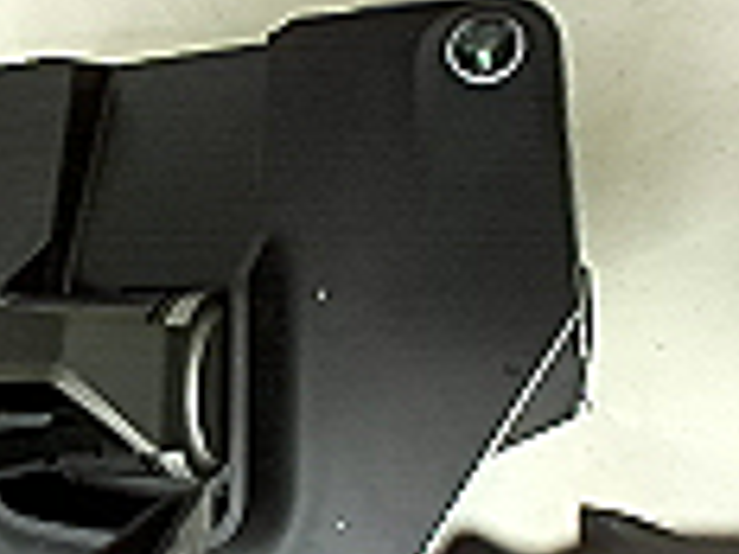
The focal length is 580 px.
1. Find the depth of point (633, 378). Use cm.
About 63.6 centimeters
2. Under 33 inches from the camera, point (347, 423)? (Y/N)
Y
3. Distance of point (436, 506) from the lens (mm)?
About 379 millimeters
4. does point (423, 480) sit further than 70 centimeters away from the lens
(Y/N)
N
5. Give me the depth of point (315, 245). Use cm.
About 42.1 centimeters
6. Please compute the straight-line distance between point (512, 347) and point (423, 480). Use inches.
About 4.2 inches
